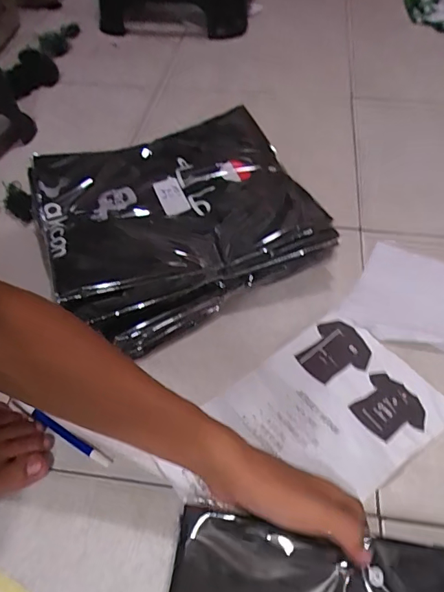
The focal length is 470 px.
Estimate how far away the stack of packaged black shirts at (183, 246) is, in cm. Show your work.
Edges: (52, 291), (283, 166)
True span parallel to the image plane ≈ 35.7 cm
Apparent span = sqrt((283 - 52)^2 + (291 - 166)^2) = 263 px
Depth = focal length * true span / apparent span = 470 * 35.7 / 263 = 63.8 cm
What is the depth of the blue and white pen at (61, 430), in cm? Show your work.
Edges: (12, 399), (110, 464)
True span parallel to the image plane ≈ 12.5 cm
Apparent span = sqrt((110 - 12)^2 + (464 - 399)^2) = 118 px
Depth = focal length * true span / apparent span = 470 * 12.5 / 118 = 49.8 cm
